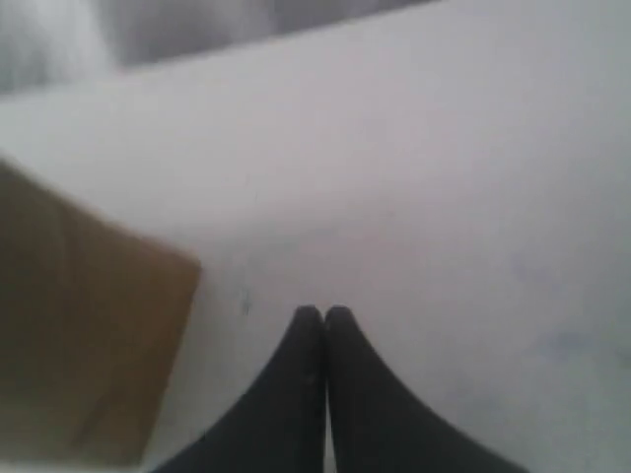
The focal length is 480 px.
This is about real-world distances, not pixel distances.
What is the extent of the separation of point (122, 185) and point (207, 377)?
0.716 ft

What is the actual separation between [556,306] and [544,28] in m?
0.264

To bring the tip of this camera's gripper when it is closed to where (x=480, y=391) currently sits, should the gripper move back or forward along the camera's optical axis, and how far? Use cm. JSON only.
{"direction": "forward", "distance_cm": 15.2}

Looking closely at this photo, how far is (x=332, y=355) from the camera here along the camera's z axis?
0.093 m

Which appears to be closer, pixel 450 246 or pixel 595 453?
pixel 595 453

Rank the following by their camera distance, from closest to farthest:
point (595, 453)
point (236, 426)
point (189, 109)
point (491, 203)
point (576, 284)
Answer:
point (236, 426), point (595, 453), point (576, 284), point (491, 203), point (189, 109)

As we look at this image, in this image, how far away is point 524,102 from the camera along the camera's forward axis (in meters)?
0.383

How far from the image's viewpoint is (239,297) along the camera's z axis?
13.63 inches

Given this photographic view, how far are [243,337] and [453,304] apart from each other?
139 mm

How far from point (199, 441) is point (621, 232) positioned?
0.315 m

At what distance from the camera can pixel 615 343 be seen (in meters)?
0.269

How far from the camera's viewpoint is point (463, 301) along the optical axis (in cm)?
30.4

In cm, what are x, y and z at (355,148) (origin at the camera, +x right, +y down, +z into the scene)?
(3.4, -5.6, 40.3)

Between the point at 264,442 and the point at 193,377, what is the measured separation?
0.273 m

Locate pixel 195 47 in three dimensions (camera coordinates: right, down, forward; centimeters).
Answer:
(-14.5, -20.5, 59.5)

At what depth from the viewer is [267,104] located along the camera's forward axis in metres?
0.467

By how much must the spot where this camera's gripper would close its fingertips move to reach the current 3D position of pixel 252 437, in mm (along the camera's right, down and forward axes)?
(-10, -3, -53)

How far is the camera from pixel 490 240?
323mm

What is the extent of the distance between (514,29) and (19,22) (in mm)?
544

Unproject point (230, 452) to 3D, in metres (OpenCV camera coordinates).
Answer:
(-0.011, 0.031, 0.063)

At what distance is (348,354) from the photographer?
0.092 m

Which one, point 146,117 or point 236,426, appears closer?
point 236,426

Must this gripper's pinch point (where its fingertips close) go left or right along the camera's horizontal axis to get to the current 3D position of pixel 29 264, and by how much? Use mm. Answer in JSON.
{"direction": "left", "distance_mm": 128}

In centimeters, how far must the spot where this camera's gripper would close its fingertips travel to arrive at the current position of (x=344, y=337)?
2.4

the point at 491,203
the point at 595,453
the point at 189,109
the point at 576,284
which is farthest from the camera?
the point at 189,109

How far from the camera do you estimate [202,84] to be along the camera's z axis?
0.517m

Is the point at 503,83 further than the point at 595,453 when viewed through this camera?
Yes
